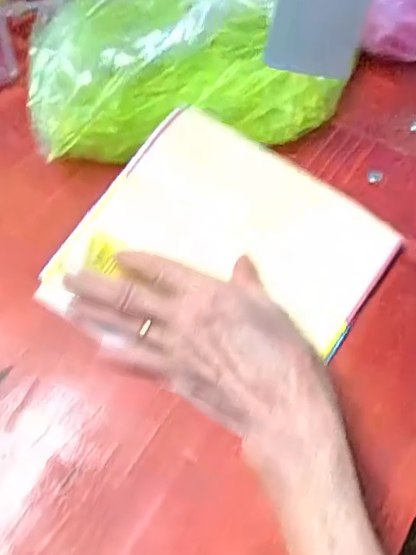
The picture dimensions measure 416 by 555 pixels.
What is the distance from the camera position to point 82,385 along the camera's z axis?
0.34 meters

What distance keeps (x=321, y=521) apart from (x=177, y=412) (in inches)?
4.06

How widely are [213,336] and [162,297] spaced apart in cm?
4.0

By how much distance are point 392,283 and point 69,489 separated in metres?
0.23

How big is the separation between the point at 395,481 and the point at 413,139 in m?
0.26

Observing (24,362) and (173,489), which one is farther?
(24,362)

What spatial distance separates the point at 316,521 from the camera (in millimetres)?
253

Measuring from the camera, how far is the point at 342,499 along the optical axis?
0.831 feet

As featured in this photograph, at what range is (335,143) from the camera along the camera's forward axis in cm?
43.1

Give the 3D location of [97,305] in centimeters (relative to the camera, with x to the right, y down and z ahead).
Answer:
(-6.5, 1.6, 34.6)

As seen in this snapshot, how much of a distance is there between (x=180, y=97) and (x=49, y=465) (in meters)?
0.27

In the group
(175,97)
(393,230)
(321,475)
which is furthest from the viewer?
(175,97)

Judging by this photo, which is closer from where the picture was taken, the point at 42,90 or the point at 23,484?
the point at 23,484

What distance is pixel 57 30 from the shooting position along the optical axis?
39.4 centimetres

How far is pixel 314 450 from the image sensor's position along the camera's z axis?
262 mm

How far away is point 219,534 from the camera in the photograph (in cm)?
29.5

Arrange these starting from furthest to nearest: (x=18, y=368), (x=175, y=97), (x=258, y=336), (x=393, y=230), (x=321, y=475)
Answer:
(x=175, y=97), (x=393, y=230), (x=18, y=368), (x=258, y=336), (x=321, y=475)

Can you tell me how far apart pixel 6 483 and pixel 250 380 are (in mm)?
142

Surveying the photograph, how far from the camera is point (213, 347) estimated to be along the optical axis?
0.985 feet

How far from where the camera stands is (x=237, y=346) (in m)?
0.30

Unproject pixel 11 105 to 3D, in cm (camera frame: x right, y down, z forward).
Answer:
(-15.5, -13.7, 45.7)

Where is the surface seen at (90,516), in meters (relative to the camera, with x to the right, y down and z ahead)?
(-0.060, 0.123, 0.307)
